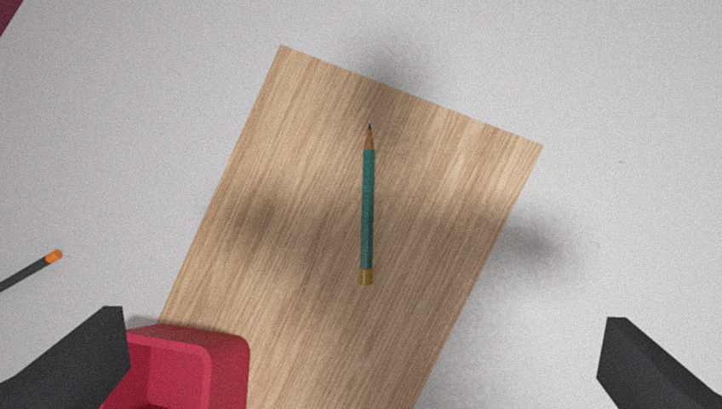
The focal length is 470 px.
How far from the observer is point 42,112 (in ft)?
1.693

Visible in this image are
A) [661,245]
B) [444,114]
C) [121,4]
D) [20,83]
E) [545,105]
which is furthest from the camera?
[20,83]

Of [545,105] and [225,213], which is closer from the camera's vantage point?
[545,105]

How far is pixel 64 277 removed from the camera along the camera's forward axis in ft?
1.568

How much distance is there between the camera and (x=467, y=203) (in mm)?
333

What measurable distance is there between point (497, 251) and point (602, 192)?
0.251ft

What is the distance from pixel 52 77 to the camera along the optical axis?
1.691 ft

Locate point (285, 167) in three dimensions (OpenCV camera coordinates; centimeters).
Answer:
(-6.3, -3.1, 39.2)

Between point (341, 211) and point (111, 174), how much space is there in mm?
256

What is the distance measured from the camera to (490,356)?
318 mm

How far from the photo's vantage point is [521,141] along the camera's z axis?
1.062 feet

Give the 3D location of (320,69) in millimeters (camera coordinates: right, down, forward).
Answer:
(-34, -112, 389)

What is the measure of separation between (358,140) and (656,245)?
0.706 ft

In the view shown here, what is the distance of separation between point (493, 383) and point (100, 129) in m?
0.439

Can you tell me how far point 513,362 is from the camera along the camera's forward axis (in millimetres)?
312

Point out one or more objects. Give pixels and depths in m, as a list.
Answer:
- pencil (367, 211): 0.351 m
- tray (182, 371): 0.407 m
- pen (30, 269): 0.484 m

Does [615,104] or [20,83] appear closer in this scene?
[615,104]

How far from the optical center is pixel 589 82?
0.312 metres
